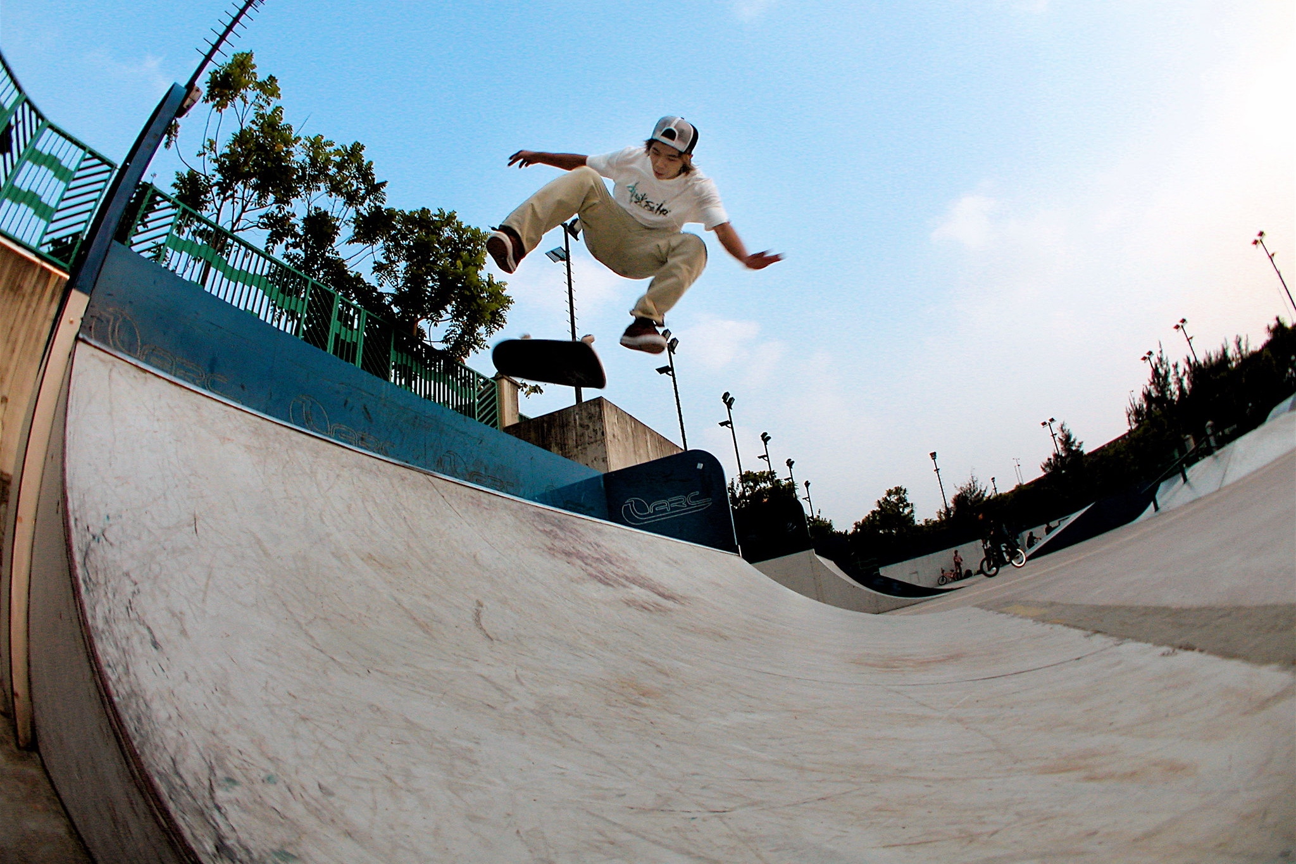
Query: Does the width of the skateboarder mid-air at (631, 220) exceed 0.68 metres?
(A) Yes
(B) No
Result: A
Query: which of the skateboard in mid-air at (551, 361) and the beige pants does the camera see from farther away
(A) the skateboard in mid-air
(B) the beige pants
Result: A
Query: how long is the skateboard in mid-air at (551, 361)
(A) 0.34 metres
(B) 0.70 metres
(C) 0.16 metres
Result: B
Query: Tell me how far into the scene the skateboarder mid-air at (631, 220) sits, measured from the camera.
(A) 3.77 metres
(B) 2.00 metres
Result: A
